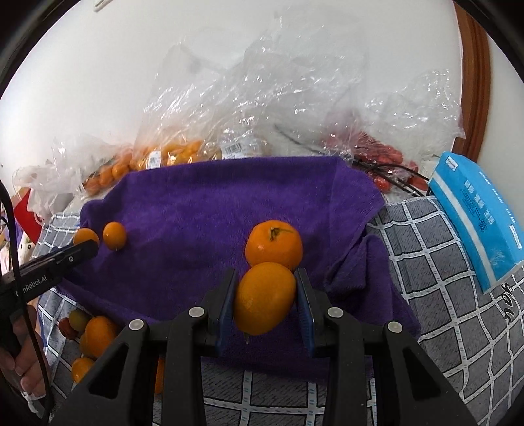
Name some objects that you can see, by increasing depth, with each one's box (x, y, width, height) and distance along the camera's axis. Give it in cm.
clear plastic bag: [134, 6, 233, 164], 17.2 cm
purple towel: [62, 157, 357, 223], 21.3 cm
red fruit: [408, 176, 20, 16], 21.8 cm
red fruit: [373, 176, 19, 17], 21.8 cm

